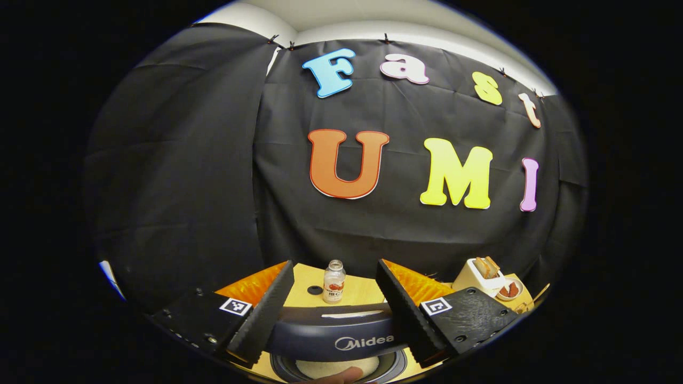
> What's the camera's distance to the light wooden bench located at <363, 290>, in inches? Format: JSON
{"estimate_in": 20.5}
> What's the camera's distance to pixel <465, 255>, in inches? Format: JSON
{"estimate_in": 21.0}
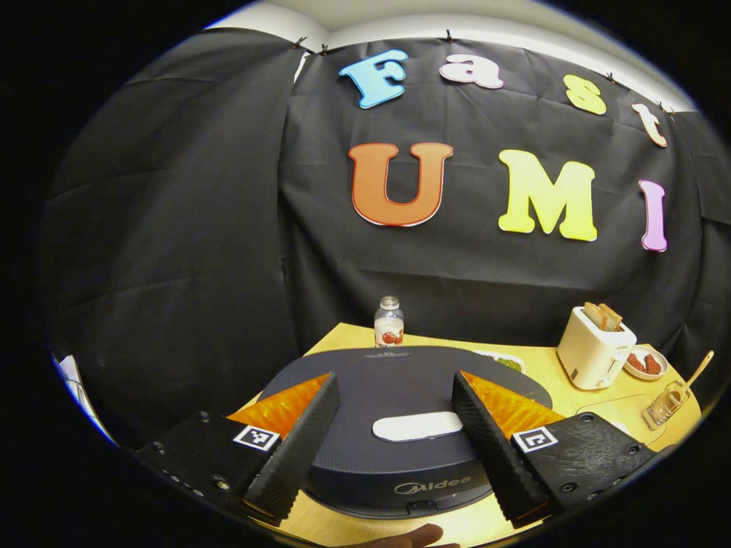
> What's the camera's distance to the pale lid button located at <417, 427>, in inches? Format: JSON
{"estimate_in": 4.2}
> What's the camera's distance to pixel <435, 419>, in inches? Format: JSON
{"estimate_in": 4.4}
